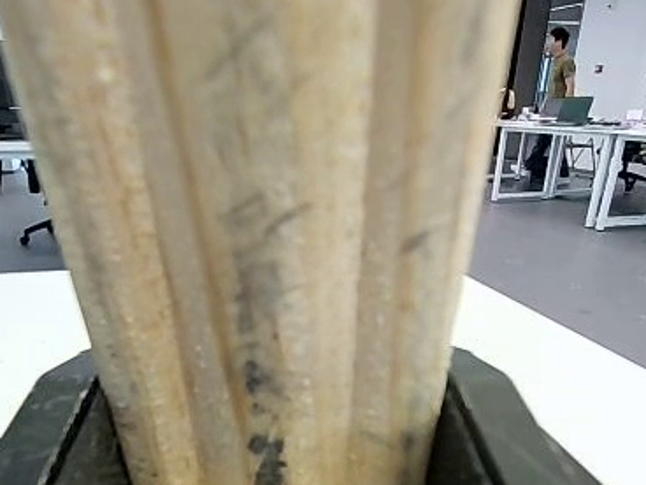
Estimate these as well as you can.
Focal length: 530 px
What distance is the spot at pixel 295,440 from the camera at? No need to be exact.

62 mm

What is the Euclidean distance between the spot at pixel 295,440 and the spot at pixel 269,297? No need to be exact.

19 mm

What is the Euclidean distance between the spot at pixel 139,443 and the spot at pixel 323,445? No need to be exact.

24 mm

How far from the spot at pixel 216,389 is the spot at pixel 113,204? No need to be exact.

24 mm

